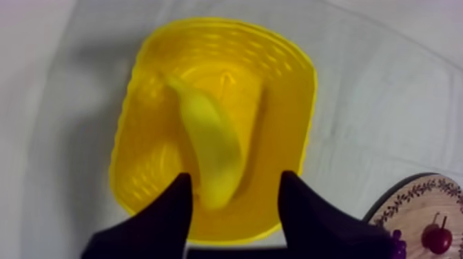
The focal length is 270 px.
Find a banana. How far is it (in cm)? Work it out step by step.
Location: (209, 148)
Opposite edges: (197, 89), (229, 201)
Apparent size = sqrt((229 - 197)**2 + (201 - 89)**2) = 116 px
Physical size ~ 16.3 cm
Depth = focal length * physical size / apparent size = 270 * 16.3 / 116 = 37.9 cm
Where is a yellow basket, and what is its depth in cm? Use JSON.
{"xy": [289, 89], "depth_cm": 32.0}
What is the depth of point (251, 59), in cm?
34.7
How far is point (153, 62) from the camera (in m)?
0.29
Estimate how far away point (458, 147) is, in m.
0.39
